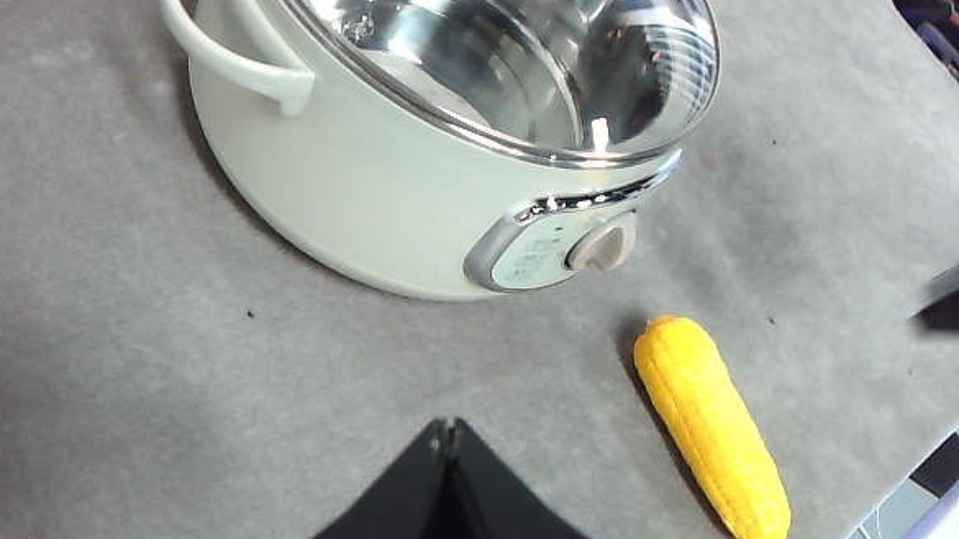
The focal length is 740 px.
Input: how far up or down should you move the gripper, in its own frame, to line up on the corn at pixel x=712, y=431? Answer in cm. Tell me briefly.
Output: It's 13.7 centimeters down.
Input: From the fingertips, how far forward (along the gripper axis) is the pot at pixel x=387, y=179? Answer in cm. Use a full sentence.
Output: Counting only the direction the gripper points, the pot at pixel x=387, y=179 is ahead of the jaw tips by 18.3 centimeters.
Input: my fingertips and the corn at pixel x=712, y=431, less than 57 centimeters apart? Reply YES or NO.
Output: YES
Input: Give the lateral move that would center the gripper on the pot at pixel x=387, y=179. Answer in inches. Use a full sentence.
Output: The arm's lateral step to align the jaws with the pot at pixel x=387, y=179 is 0.9 inches to the left.
